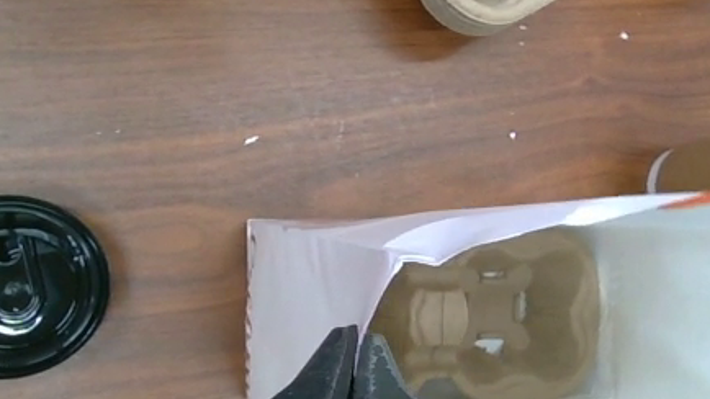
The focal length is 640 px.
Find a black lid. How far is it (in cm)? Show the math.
Pixel: (2, 291)
Endpoints: (3, 197), (3, 376)
Apparent size = 376 - 197 = 179 px
Physical size ≈ 8.8 cm
Depth = focal length × physical size / apparent size = 640 × 8.8 / 179 = 31.5 cm
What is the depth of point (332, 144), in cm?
39.3
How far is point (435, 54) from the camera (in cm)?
41.2
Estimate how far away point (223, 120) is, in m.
0.37
